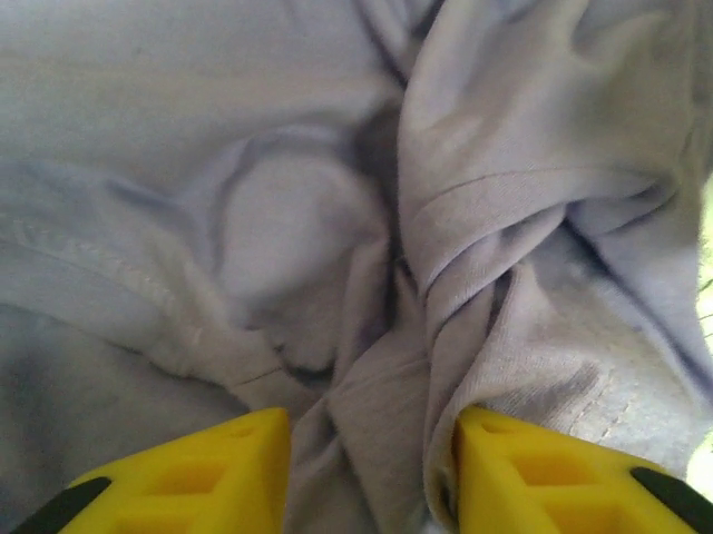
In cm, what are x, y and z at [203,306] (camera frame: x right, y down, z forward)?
(-4.3, 1.1, 11.7)

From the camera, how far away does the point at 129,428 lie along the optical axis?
0.12m

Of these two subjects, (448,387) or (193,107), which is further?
(193,107)

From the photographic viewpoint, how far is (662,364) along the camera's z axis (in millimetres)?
99

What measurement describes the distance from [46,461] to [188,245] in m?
0.07

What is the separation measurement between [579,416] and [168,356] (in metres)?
0.11

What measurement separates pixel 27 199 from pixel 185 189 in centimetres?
3.8

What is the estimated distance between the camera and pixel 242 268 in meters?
0.13

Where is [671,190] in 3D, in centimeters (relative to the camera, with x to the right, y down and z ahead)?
(7.6, -1.9, 10.5)

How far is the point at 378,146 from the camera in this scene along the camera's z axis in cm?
14.0

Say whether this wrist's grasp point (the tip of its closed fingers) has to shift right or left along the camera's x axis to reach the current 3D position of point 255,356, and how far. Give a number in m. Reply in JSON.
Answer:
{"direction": "left", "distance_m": 0.030}

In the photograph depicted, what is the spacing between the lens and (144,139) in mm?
108

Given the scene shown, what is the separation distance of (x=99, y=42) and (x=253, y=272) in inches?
3.02

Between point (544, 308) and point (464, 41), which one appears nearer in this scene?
point (544, 308)

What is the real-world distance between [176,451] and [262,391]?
0.04 metres

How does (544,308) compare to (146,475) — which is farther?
(544,308)

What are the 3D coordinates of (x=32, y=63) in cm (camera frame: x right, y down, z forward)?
(-7.4, -4.6, 9.8)

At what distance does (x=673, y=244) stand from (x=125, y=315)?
147 millimetres

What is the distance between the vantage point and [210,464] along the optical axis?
71mm

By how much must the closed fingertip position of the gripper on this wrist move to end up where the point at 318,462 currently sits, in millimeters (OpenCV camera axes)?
(-12, 14, 13)

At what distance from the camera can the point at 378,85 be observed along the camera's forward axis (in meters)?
0.14

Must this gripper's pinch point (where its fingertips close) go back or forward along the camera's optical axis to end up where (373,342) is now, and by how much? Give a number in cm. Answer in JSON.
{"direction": "forward", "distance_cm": 2.4}

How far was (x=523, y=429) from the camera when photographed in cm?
7.7

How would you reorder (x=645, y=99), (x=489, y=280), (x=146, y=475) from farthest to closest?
(x=645, y=99) → (x=489, y=280) → (x=146, y=475)

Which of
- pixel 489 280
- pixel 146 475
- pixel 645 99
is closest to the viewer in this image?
pixel 146 475

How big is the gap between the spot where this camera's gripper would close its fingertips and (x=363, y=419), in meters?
0.007

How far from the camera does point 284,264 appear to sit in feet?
0.44
